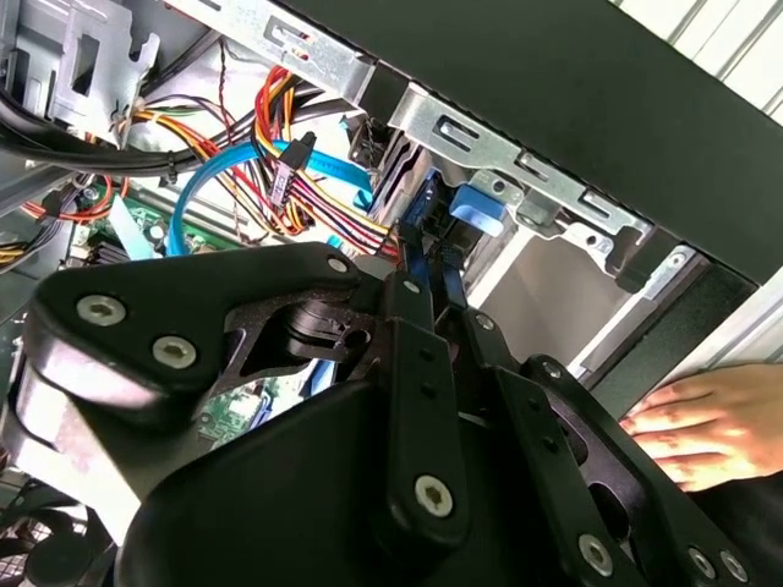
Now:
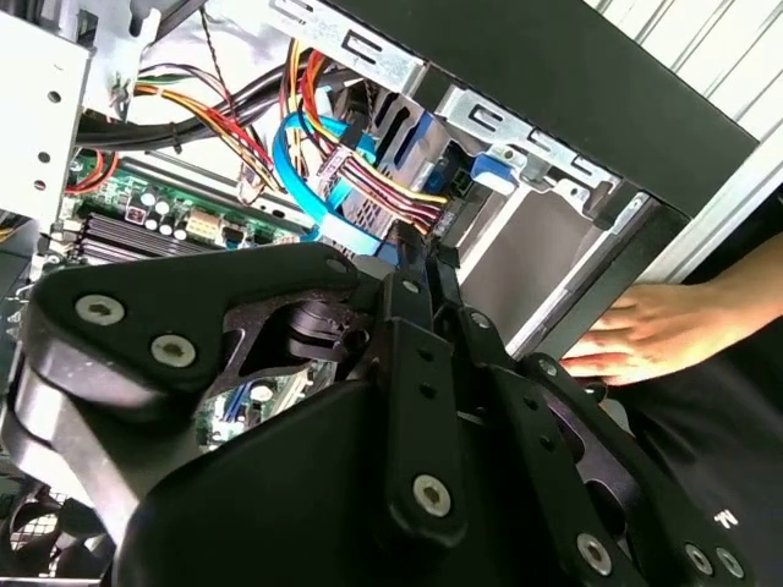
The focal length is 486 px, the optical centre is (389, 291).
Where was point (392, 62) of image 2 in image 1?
[328, 58]
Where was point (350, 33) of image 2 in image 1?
[272, 20]
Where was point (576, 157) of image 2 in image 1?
[586, 191]
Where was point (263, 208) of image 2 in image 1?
hidden
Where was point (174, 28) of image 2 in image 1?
[193, 62]
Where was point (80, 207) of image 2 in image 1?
[93, 235]
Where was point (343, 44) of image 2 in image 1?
[265, 34]
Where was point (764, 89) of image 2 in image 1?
out of view
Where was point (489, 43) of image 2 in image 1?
[450, 33]
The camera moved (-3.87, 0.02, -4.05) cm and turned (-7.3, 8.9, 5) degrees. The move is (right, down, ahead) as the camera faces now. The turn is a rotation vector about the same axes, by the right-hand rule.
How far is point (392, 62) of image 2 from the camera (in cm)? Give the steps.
Match in image 1: (328, 58)
Lens distortion: small
Corrected for the turn = (328, 58) rotated by (7.3, -8.9, -5) degrees = (216, -24)
Parallax in x = 216 − 392 = -176 px
Pixels from centre = 216 − 389 = -173 px
Depth = (focal length × move right − pixels from centre × move ahead) ÷ parallax = (486 × (-3.87) − (-173) × (-4.05)) ÷ (-176) = (-1880.82 − 700.65) ÷ (-176) = -2581.47 ÷ (-176) = 14.7 cm
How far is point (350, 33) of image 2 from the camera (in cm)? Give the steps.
Match in image 1: (272, 20)
Lens distortion: small
Corrected for the turn = (272, 20) rotated by (7.3, -8.9, -5) degrees = (144, -71)
Parallax in x = 144 − 350 = -206 px
Pixels from centre = 144 − 389 = -245 px
Depth = (focal length × move right − pixels from centre × move ahead) ÷ parallax = (486 × (-3.87) − (-245) × (-4.05)) ÷ (-206) = (-1880.82 − 992.25) ÷ (-206) = -2873.07 ÷ (-206) = 13.9 cm
